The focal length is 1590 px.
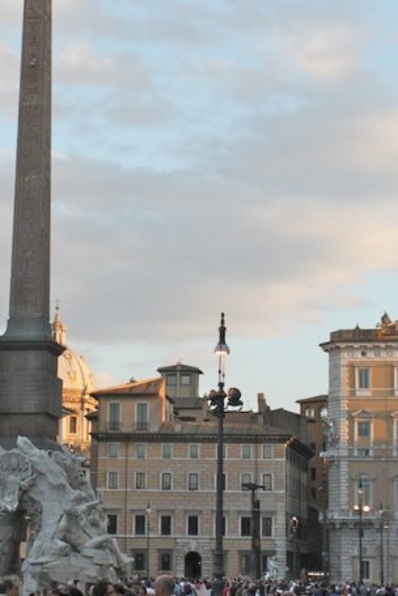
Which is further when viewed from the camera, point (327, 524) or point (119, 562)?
point (327, 524)

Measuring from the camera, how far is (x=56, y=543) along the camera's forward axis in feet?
94.7

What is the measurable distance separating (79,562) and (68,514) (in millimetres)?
910

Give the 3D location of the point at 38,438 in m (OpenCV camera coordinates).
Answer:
(-3.16, 2.77, 31.25)

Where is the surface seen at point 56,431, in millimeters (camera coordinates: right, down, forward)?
(-2898, 2738, 32382)

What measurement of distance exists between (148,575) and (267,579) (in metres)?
26.4

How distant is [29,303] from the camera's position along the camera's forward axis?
3132 centimetres

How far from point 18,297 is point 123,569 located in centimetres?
572

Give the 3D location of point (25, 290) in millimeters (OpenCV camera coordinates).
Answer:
(-3429, -142, 31330)

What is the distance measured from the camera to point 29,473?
29.7m

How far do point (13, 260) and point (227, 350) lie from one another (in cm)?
588

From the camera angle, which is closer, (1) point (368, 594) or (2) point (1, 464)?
(2) point (1, 464)

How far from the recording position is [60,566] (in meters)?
28.5

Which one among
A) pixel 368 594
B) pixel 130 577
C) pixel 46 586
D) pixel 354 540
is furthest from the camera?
pixel 354 540

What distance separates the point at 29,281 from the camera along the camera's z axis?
3138 centimetres

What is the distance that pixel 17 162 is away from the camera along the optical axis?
32.0 metres

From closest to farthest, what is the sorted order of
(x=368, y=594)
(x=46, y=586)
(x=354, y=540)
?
(x=46, y=586)
(x=368, y=594)
(x=354, y=540)

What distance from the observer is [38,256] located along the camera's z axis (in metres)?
31.5

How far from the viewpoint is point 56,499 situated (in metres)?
29.5

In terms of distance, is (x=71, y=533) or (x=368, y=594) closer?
(x=71, y=533)

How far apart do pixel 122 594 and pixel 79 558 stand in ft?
45.1

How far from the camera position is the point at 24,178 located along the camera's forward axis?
3177 centimetres

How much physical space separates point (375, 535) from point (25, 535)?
166ft
